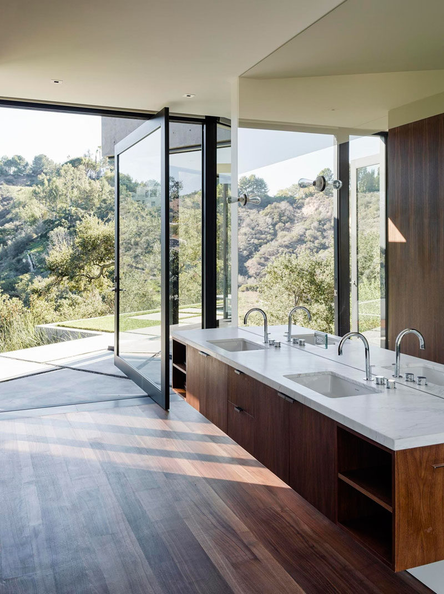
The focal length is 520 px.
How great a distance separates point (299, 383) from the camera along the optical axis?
2.39 metres

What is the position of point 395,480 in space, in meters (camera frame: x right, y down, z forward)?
(0.50, 0.53, 1.53)

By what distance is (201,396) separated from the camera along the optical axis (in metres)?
3.15

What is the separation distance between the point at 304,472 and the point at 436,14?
1.88 metres

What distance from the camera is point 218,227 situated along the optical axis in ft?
16.5

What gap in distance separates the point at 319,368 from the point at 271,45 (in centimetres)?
203

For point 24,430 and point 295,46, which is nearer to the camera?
point 295,46

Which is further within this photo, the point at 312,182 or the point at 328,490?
the point at 312,182

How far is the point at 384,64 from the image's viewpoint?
2342mm

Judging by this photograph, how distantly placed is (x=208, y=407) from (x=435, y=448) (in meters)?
1.63

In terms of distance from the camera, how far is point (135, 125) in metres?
5.75

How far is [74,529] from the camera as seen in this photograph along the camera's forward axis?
258 cm

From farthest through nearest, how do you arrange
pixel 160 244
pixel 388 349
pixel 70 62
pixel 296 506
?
pixel 160 244 > pixel 70 62 > pixel 296 506 > pixel 388 349

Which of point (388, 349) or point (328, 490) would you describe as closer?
point (328, 490)

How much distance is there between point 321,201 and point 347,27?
0.87 metres

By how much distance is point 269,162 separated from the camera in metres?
3.45

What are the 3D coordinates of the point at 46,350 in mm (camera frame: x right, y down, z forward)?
(-2313, 711, 6934)

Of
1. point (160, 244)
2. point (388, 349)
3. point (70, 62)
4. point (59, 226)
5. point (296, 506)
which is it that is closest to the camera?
point (388, 349)

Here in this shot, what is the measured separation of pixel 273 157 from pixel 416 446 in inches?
89.3

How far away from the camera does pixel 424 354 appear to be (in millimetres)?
2150

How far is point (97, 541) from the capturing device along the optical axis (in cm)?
248

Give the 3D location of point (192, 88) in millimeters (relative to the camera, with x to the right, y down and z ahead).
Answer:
(-229, -1641, 4129)

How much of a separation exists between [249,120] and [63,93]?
162 cm
